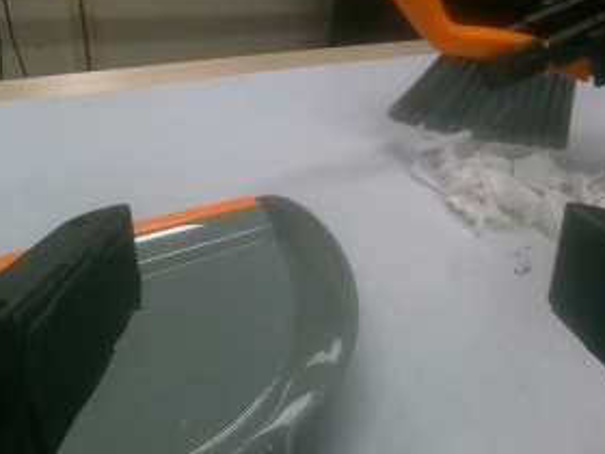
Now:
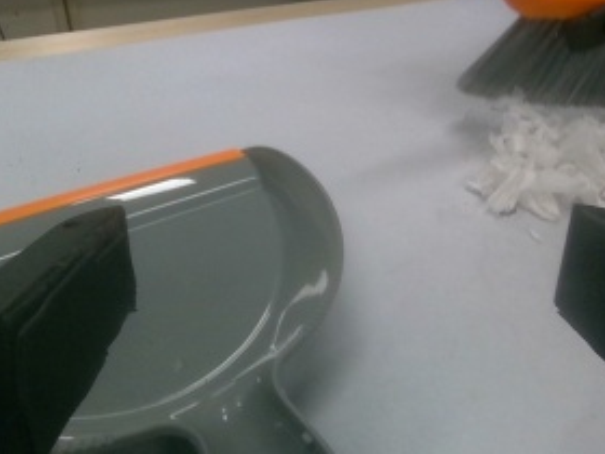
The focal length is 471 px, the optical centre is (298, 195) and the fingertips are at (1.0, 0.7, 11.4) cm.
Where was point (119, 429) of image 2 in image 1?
out of view
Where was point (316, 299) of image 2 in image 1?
[330, 365]
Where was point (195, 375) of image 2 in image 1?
[202, 437]
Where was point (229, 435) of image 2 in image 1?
out of view
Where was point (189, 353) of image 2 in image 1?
[194, 412]
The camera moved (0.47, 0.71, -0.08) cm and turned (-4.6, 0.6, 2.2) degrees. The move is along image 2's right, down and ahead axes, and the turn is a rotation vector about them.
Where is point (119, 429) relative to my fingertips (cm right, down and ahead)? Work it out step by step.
In image 1: out of view, so can't triangulate
Depth ≈ 15.0 cm
Right of the camera = (x − centre x) × depth / focal length = (119 − 298) × 15.0 / 471 = -5.7 cm
Down from the camera = (y − centre y) × depth / focal length = (429 − 195) × 15.0 / 471 = 7.5 cm
From the fingertips = (right, down, depth) − fingertips = (-5.7, 7.5, 15.0) − (1.0, 0.7, 11.4) = (-6.7, 6.8, 3.6) cm
Between the fingers? no
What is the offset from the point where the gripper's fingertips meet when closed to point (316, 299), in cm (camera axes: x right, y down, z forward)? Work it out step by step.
In image 1: (330, 365)
Lens distortion: small, but there's too little parallax to triangulate reliably
Depth ≈ 19.9 cm
Right of the camera = (x − centre x) × depth / focal length = (316 − 298) × 19.9 / 471 = 0.8 cm
Down from the camera = (y − centre y) × depth / focal length = (299 − 195) × 19.9 / 471 = 4.4 cm
From the fingertips = (right, down, depth) − fingertips = (0.8, 4.4, 19.9) − (1.0, 0.7, 11.4) = (-0.2, 3.7, 8.5) cm
Between the fingers? no
